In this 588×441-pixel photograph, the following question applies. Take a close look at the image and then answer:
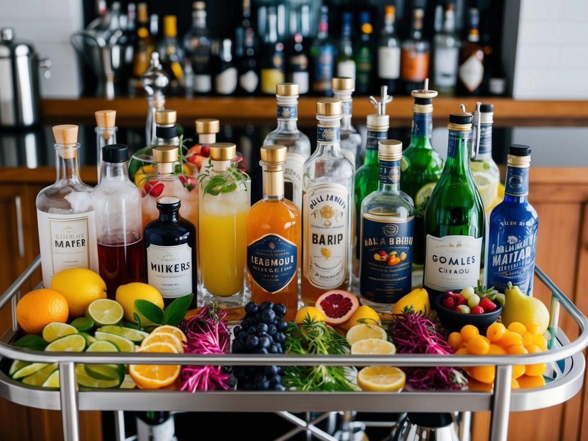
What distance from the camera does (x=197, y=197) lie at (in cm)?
109

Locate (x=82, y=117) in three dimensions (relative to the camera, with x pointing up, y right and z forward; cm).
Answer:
(38, -77, 250)

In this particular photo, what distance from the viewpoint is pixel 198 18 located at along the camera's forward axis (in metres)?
2.52

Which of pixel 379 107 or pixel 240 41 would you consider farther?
pixel 240 41

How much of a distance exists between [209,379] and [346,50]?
190 centimetres

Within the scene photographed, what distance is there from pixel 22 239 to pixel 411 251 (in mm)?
1360

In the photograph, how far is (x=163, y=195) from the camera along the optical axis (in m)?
1.07

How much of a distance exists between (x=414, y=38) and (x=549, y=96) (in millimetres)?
544

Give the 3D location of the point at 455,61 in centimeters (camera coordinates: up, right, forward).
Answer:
(58, 59, 252)

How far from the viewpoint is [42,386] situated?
0.85 m

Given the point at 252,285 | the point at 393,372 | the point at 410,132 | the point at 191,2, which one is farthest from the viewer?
the point at 191,2

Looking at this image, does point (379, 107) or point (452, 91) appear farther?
point (452, 91)

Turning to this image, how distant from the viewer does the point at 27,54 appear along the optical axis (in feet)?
7.36

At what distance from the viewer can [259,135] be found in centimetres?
226

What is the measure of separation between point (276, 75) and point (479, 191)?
1475mm

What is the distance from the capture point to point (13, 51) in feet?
7.24

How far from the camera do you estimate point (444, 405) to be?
847mm

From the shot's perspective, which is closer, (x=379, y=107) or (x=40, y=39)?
(x=379, y=107)

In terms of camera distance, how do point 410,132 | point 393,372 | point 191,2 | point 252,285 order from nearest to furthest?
point 393,372, point 252,285, point 410,132, point 191,2

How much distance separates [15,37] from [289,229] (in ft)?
5.82

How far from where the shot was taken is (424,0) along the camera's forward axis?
8.70ft

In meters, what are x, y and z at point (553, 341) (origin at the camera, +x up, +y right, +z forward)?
(-0.17, 0.36, 0.97)

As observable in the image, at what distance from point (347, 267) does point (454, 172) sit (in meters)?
0.22
